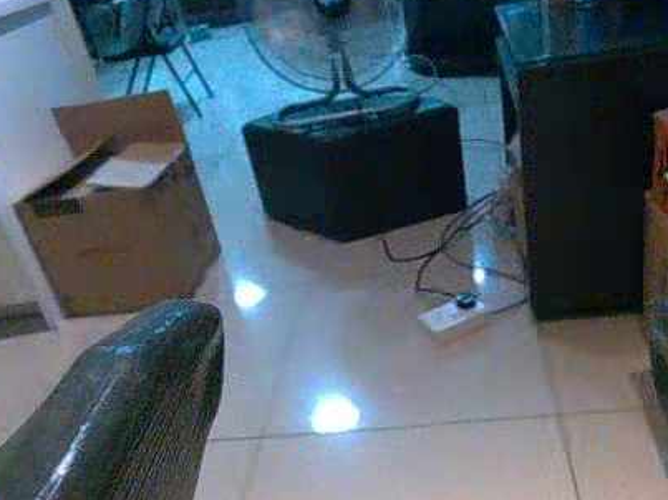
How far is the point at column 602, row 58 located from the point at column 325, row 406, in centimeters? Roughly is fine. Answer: approx 74 centimeters
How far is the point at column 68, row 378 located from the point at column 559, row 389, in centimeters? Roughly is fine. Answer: approx 115 centimeters
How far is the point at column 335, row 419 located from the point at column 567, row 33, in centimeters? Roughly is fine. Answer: approx 77 centimeters
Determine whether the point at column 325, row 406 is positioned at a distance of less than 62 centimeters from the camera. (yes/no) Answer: No.
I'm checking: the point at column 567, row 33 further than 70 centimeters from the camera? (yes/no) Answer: Yes.
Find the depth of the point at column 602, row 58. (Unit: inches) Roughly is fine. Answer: Roughly 39 inches from the viewpoint.
